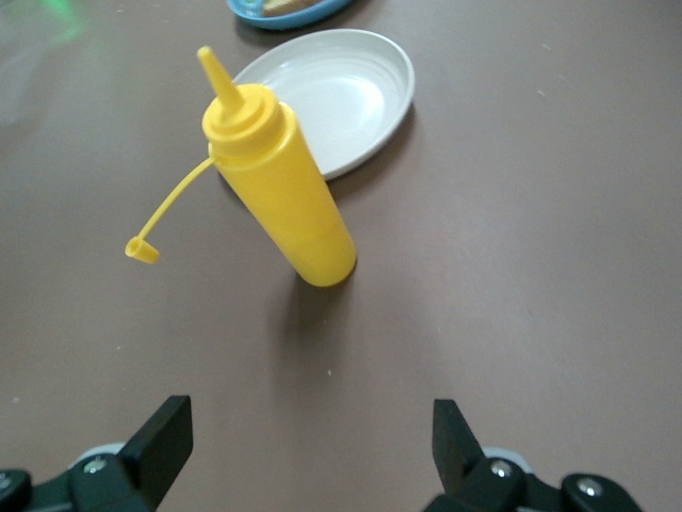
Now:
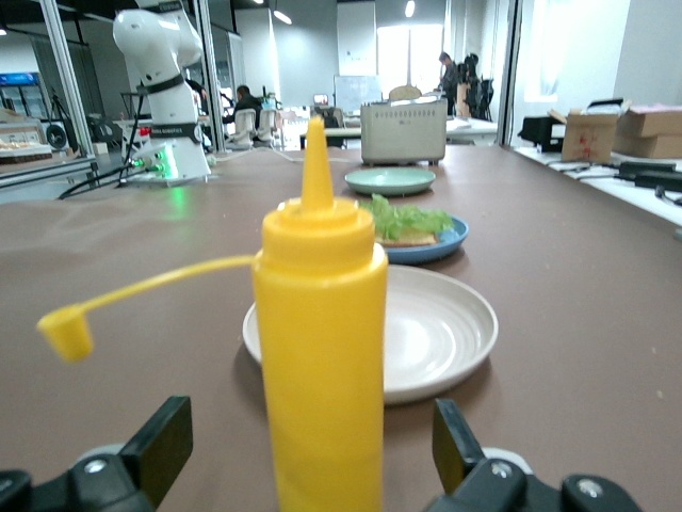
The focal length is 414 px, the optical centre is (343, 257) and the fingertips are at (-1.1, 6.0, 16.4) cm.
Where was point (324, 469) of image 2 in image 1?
[310, 244]
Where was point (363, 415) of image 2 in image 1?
[321, 210]
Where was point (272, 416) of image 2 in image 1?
[270, 233]
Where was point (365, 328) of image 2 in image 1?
[301, 170]
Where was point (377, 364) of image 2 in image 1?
[317, 181]
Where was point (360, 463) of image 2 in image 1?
[330, 232]
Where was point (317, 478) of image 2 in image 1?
[308, 250]
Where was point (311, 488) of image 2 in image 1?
[308, 254]
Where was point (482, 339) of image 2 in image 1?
[402, 86]
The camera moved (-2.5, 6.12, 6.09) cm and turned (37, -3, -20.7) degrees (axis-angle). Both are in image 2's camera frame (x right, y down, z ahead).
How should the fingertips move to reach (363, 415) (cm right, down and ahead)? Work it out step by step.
Same point in image 1: (321, 210)
Lens distortion: small
Corrected for the turn = (321, 210) rotated by (-37, 3, 20.7) degrees = (308, 492)
Disparity in y = 492 - 415 = 77 px
Pixels from centre = 492 - 257 = 235 px
Depth = (focal length × move down - pixels from centre × move ahead) / disparity = (414 × 6.12 - 235 × 6.09) / 77 = (2533.68 - 1431.15) / 77 = 1102.53 / 77 = 14.3 cm
Right of the camera = (x - centre x) × depth / focal length = (363 - 343) × 14.3 / 414 = 0.7 cm
Down from the camera = (y - centre y) × depth / focal length = (415 - 257) × 14.3 / 414 = 5.5 cm
From the fingertips = (right, down, depth) - fingertips = (0.7, 5.5, 14.3) - (-1.1, 6.0, 16.4) = (1.8, -0.5, -2.1) cm
Between the fingers? yes
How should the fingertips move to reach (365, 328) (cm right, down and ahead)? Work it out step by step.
Same point in image 1: (301, 170)
Lens distortion: small
Corrected for the turn = (301, 170) rotated by (-37, 3, 20.7) degrees = (305, 438)
Disparity in y = 438 - 328 = 110 px
Pixels from centre = 438 - 257 = 181 px
Depth = (focal length × move down - pixels from centre × move ahead) / disparity = (414 × 6.12 - 181 × 6.09) / 110 = (2533.68 - 1102.29) / 110 = 1431.39 / 110 = 13.0 cm
Right of the camera = (x - centre x) × depth / focal length = (365 - 343) × 13.0 / 414 = 0.7 cm
Down from the camera = (y - centre y) × depth / focal length = (328 - 257) × 13.0 / 414 = 2.2 cm
From the fingertips = (right, down, depth) - fingertips = (0.7, 2.2, 13.0) - (-1.1, 6.0, 16.4) = (1.8, -3.8, -3.4) cm
Between the fingers? no
